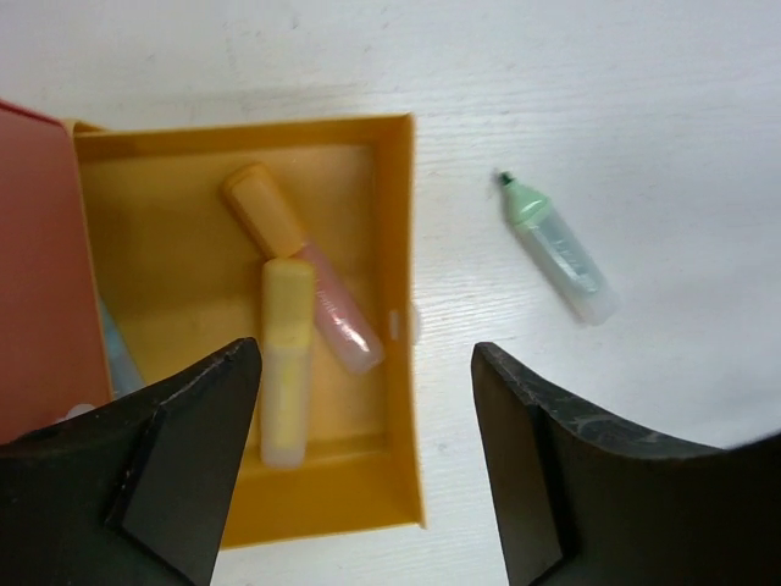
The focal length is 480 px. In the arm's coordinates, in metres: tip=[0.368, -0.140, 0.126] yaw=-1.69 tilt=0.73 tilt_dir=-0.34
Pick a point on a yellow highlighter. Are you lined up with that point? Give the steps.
Yellow highlighter: pixel (288, 277)
Where the gripper would land if lowered vertically: (337, 299)
Gap right in the image ≈ -0.024 m
Gap up in the image ≈ 0.013 m
Image right, in the arm's axes = (cos(yaw), sin(yaw)) = (cos(-1.69), sin(-1.69)) = (-0.119, -0.993)
Image up, in the arm's axes = (-sin(yaw), cos(yaw)) = (0.993, -0.119)
Move = gap right × image right + gap up × image up = -0.024 × (-0.119, -0.993) + 0.013 × (0.993, -0.119) = (0.016, 0.022) m
Target = tip + move = (0.368, -0.140) + (0.016, 0.022) = (0.384, -0.118) m
Distance to move = √(0.016² + 0.022²) = 0.027 m
Lined up (within 0.02 m)? 0.027 ≥ 0.02, so no
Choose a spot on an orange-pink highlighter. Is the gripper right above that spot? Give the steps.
Orange-pink highlighter: pixel (250, 189)
Where the gripper would land if lowered vertically: (337, 299)
Gap right in the image ≈ -0.040 m
Gap up in the image ≈ 0.053 m
Image right, in the arm's axes = (cos(yaw), sin(yaw)) = (cos(-1.69), sin(-1.69)) = (-0.119, -0.993)
Image up, in the arm's axes = (-sin(yaw), cos(yaw)) = (0.993, -0.119)
Move = gap right × image right + gap up × image up = -0.040 × (-0.119, -0.993) + 0.053 × (0.993, -0.119) = (0.057, 0.033) m
Target = tip + move = (0.368, -0.140) + (0.057, 0.033) = (0.425, -0.107) m
Distance to move = √(0.057² + 0.033²) = 0.066 m
Lined up (within 0.02 m)? 0.066 ≥ 0.02, so no
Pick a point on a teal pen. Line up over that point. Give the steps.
Teal pen: pixel (543, 232)
Where the gripper would land if lowered vertically: (337, 299)
Gap right in the image ≈ 0.114 m
Gap up in the image ≈ 0.031 m
Image right, in the arm's axes = (cos(yaw), sin(yaw)) = (cos(-1.69), sin(-1.69)) = (-0.119, -0.993)
Image up, in the arm's axes = (-sin(yaw), cos(yaw)) = (0.993, -0.119)
Move = gap right × image right + gap up × image up = 0.114 × (-0.119, -0.993) + 0.031 × (0.993, -0.119) = (0.017, -0.117) m
Target = tip + move = (0.368, -0.140) + (0.017, -0.117) = (0.385, -0.257) m
Distance to move = √(0.017² + (-0.117)²) = 0.118 m
Lined up already (within 0.02 m)? 0.118 ≥ 0.02, so no
